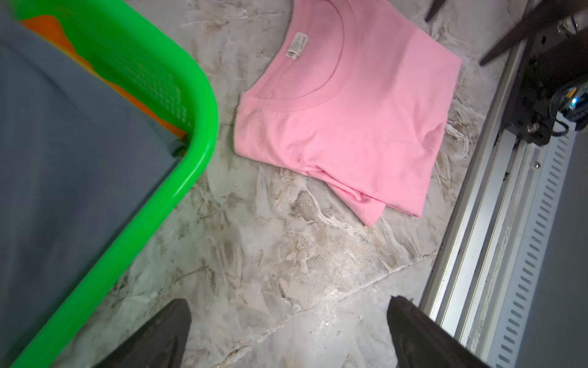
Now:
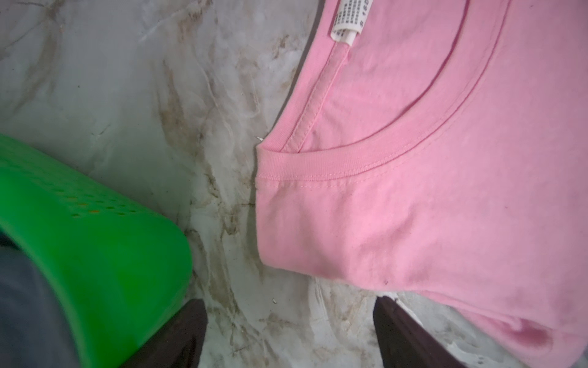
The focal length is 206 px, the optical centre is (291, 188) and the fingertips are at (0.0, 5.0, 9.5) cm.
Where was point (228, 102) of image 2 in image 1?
[227, 70]
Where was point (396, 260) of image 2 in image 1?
[305, 151]
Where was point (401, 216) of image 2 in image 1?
[309, 134]
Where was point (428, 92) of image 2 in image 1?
[324, 85]
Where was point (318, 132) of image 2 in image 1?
[274, 91]
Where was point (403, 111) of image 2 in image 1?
[313, 90]
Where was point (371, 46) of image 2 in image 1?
[302, 62]
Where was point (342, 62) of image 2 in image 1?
[289, 65]
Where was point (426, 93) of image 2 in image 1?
[323, 85]
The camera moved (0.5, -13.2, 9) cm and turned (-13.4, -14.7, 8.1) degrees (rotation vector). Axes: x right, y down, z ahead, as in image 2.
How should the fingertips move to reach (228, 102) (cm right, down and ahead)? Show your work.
Match in image 1: (227, 70)
Lens distortion: small, but non-square pixels can throw off triangulation
Depth by eye ≈ 14.3 cm
Right of the camera ≈ -4.4 cm
Down from the camera ≈ -5.6 cm
From the fingertips = (right, down, depth) - fingertips = (-4.4, -5.6, 14.3) - (0.0, 5.0, 9.5) = (-4.4, -10.6, 4.8) cm
Between the fingers? no
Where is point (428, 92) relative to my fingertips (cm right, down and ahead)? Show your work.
Match in image 1: (324, 85)
Lens distortion: small, but non-square pixels can throw off triangulation
Depth by eye ≈ 11.6 cm
Right of the camera ≈ 7.7 cm
Down from the camera ≈ -5.1 cm
From the fingertips = (right, down, depth) - fingertips = (7.7, -5.1, 11.6) - (0.0, 5.0, 9.5) = (7.7, -10.1, 2.1) cm
Between the fingers? no
